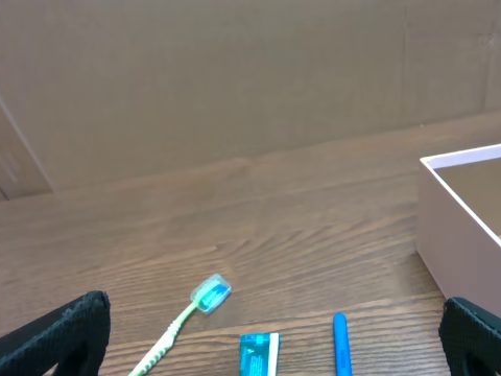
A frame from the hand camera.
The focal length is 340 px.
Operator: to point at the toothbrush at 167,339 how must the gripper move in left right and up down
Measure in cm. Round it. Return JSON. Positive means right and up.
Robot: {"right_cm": -9, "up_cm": -17}
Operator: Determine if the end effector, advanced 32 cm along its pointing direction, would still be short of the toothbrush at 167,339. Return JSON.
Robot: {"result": false}
